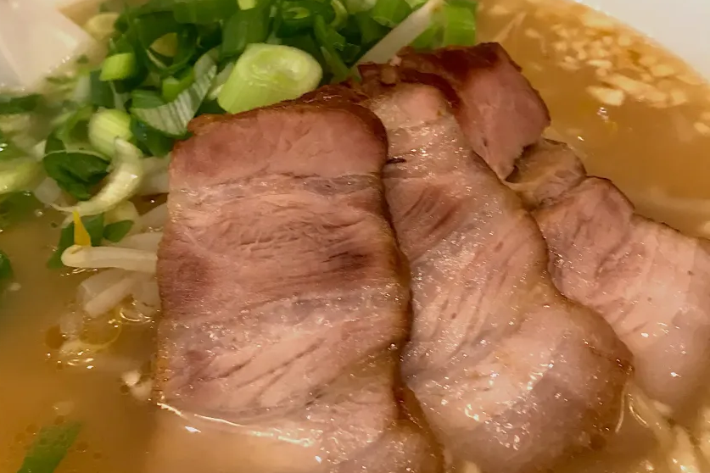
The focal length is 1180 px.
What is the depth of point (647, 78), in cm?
28.9
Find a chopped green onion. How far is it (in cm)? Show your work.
Pixel: (269, 77)
Endpoints: (218, 95), (317, 61)
Span in the image = sqrt((317 - 218)^2 + (95 - 61)^2) = 105 px
Actual span ≈ 2.3 cm
Distance from the camera = focal length * actual span / span in the image = 1180 * 2.3 / 105 = 25.8 cm
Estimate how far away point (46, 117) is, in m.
0.284
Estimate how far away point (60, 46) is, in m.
0.297
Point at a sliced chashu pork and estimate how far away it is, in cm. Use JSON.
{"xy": [280, 332], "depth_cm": 20.9}
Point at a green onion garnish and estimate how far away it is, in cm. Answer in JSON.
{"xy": [37, 470], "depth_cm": 21.0}
